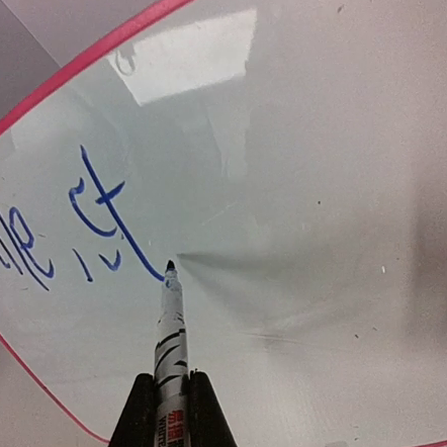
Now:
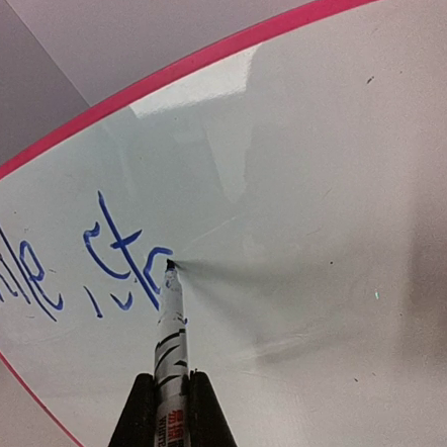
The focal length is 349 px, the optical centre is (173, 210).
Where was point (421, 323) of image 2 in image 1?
[426, 295]
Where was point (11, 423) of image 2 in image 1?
[17, 412]
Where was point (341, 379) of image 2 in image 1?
[347, 355]
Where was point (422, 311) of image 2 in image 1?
[426, 284]
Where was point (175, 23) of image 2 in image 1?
hidden
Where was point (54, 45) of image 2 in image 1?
[47, 32]
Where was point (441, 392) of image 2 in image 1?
out of view
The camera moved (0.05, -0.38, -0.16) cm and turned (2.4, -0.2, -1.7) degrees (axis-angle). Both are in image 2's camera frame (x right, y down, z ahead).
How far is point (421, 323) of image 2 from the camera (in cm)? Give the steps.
In image 1: (426, 295)
Lens distortion: too large to triangulate
Estimated depth ≈ 12.1 cm
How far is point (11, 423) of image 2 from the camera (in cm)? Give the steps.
In image 1: (17, 412)
Lens distortion: too large to triangulate
Estimated depth ≈ 41.4 cm
